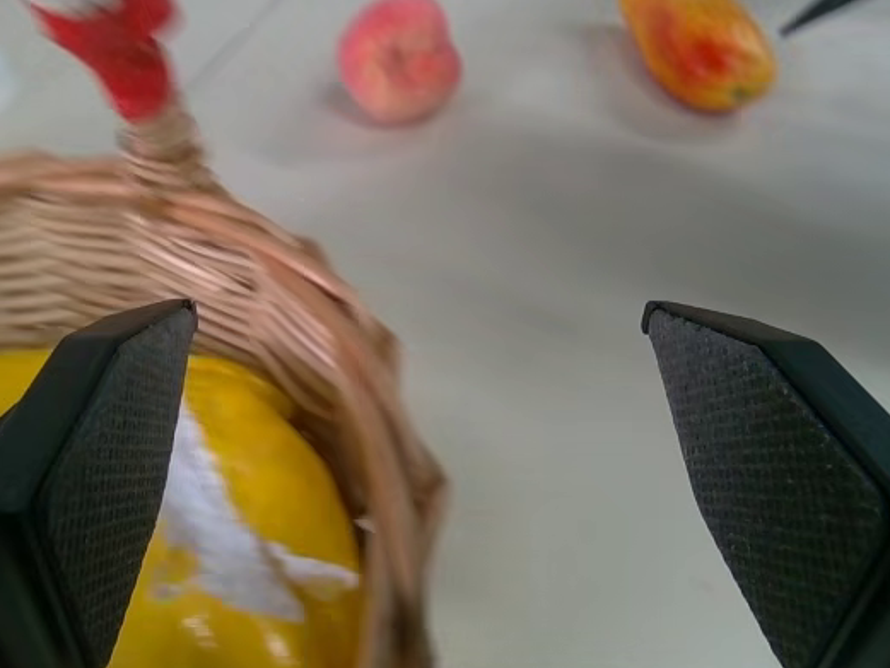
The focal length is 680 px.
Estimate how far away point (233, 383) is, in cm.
17.6
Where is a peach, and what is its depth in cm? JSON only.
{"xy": [398, 60], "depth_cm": 31.0}
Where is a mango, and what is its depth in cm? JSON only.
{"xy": [702, 46], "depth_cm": 31.7}
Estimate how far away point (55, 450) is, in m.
0.062
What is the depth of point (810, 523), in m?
0.067
